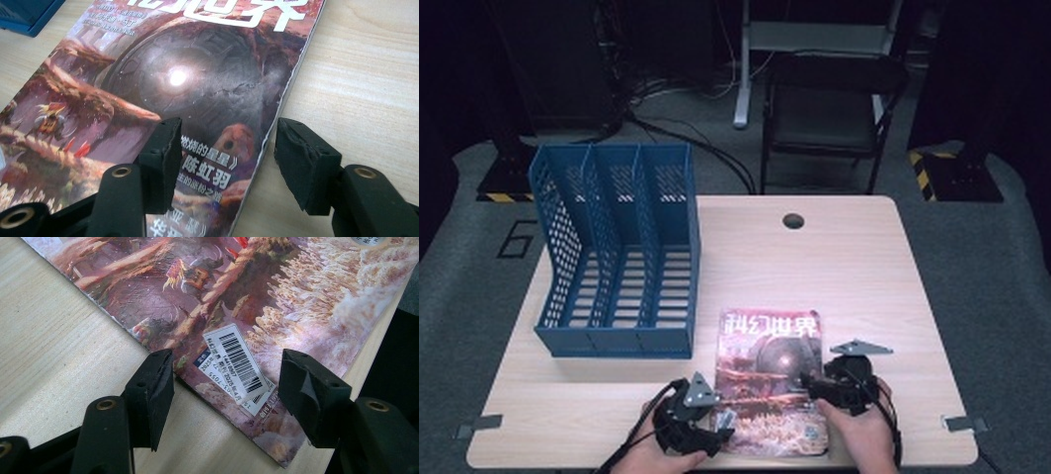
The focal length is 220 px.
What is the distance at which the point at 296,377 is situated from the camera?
0.081 m

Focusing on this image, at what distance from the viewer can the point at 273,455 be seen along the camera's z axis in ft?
0.335

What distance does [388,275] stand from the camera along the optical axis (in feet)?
0.495

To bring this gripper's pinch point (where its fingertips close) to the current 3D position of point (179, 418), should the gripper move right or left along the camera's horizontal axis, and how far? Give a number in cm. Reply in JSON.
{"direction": "left", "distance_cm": 2.4}

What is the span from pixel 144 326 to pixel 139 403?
0.063m

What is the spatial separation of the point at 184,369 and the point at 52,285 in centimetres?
9.0

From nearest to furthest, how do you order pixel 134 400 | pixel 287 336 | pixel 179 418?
pixel 134 400 < pixel 179 418 < pixel 287 336

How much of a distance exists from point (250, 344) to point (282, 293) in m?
0.043

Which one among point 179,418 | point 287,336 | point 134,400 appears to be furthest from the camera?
point 287,336

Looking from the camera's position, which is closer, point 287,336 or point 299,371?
point 299,371

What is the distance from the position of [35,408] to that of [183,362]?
0.234 ft

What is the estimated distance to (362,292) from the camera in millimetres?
143

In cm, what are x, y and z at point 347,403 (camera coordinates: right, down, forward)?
(4.2, 1.5, 6.5)

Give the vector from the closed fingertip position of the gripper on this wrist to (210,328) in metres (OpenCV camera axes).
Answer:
(-0.009, -0.023, 0.009)

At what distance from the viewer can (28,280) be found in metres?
0.120

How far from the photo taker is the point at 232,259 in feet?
0.459

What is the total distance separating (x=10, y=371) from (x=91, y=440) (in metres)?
0.087

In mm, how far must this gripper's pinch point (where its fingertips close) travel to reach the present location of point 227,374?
2

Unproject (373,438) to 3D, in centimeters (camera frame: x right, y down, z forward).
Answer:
(3.9, 2.0, 5.0)

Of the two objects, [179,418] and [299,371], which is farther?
[179,418]

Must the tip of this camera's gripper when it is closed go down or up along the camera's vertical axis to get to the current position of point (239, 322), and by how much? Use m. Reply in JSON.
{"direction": "up", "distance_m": 0.027}

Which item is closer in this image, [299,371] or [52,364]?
[299,371]

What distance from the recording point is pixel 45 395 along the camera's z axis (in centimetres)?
10.1

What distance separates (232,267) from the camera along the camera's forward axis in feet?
0.453

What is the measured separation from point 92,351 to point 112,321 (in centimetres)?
1.9

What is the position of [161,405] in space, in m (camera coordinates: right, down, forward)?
(-0.017, 0.018, 0.076)

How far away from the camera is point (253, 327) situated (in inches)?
4.93
